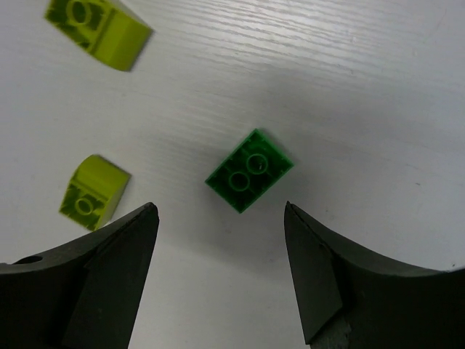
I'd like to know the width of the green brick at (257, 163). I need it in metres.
0.031
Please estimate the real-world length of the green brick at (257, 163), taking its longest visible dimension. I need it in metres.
0.047
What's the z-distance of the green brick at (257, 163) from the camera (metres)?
0.176
